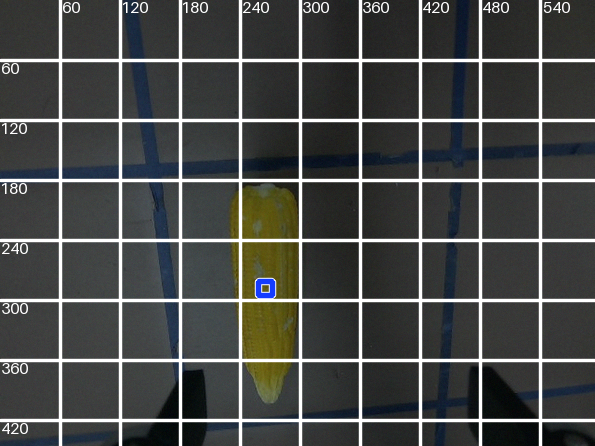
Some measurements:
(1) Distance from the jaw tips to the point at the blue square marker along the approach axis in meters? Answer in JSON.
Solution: {"result_m": 0.158}
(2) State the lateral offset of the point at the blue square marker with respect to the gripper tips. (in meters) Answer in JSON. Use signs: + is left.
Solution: {"left_m": 0.039}
